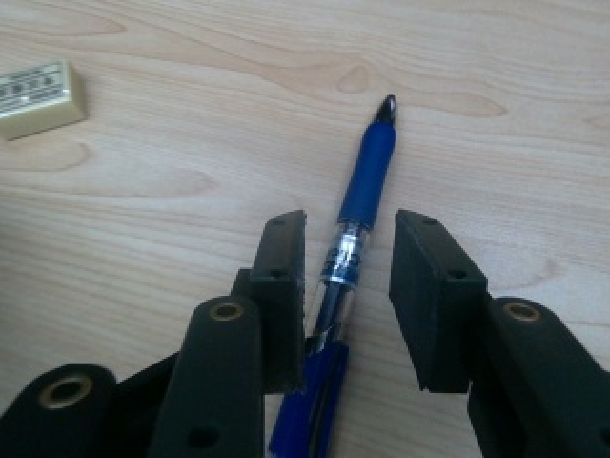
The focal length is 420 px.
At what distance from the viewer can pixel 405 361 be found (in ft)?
0.399

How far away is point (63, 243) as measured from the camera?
142mm

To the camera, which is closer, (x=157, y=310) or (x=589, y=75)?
(x=157, y=310)

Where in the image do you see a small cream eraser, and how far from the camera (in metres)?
(31, 98), 0.152 metres

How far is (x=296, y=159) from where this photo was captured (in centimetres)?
15.0

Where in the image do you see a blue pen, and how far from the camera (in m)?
(366, 180), 0.135 m

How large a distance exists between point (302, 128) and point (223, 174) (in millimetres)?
34

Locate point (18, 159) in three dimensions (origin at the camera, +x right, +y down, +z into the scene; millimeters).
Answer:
(-109, -26, 157)

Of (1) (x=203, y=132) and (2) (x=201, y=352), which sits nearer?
(2) (x=201, y=352)

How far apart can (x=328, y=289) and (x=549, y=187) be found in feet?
0.280

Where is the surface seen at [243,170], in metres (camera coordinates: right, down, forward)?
(-0.022, -0.021, 0.150)

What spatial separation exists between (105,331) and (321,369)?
0.226ft

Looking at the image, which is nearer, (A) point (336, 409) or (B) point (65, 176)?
(A) point (336, 409)

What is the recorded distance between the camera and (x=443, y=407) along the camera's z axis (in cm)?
11.6

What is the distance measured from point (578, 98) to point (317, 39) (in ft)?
0.343

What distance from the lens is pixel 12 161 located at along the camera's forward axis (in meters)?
0.157

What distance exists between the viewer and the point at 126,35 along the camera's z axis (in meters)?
0.180

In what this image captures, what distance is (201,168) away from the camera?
0.495 ft

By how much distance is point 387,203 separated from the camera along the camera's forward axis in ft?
0.465

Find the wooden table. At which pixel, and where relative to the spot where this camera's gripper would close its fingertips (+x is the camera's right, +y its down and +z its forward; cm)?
(572, 115), offset (9.0, -4.9, 4.0)
